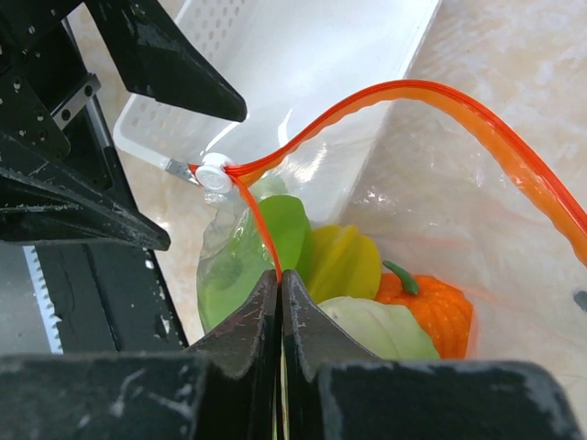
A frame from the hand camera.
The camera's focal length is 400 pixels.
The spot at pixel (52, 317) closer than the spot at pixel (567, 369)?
Nope
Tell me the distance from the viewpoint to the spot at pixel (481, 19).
~394 mm
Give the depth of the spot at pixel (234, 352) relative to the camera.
~75 mm
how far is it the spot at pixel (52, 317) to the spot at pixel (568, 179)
~504 mm
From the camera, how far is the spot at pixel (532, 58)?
~376 mm
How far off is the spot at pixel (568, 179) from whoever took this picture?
~346 mm
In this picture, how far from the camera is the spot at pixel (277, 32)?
~432 mm
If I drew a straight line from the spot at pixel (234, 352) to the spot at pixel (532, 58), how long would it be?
~424 mm
